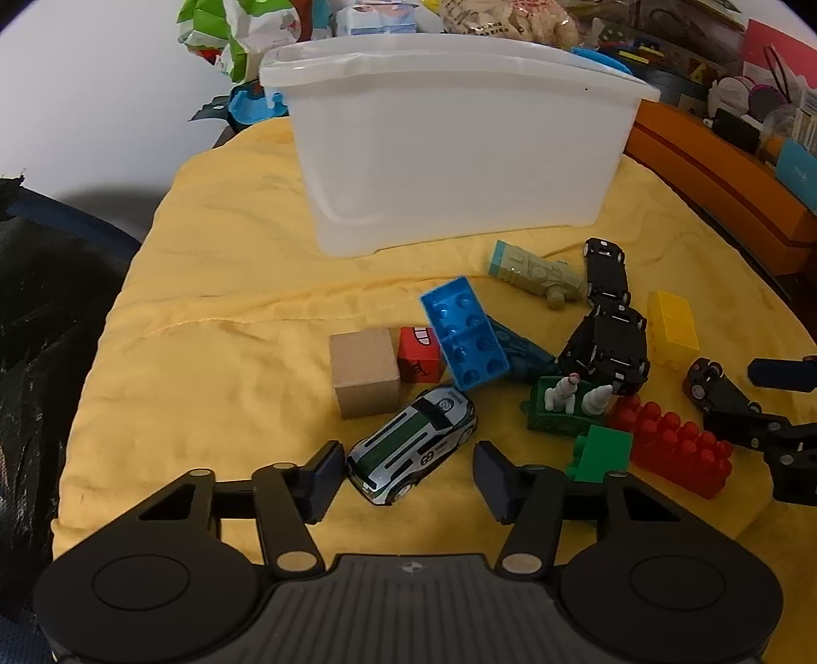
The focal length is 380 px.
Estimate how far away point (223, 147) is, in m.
0.398
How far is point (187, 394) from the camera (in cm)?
18.7
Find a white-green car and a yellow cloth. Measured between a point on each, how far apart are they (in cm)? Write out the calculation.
White-green car: at (413, 450), depth ≈ 15.2 cm
Yellow cloth: at (215, 317), depth ≈ 21.9 cm
Difference in the image plane ≈ 14.0 cm
Depth difference = 21.9 − 15.2 = 6.7 cm
Straight-line distance = √(difference in the image plane² + depth difference²) = √(14.0² + 6.7²) = 15.5 cm
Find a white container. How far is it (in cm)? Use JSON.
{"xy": [449, 148], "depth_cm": 20.7}
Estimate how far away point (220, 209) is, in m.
0.309
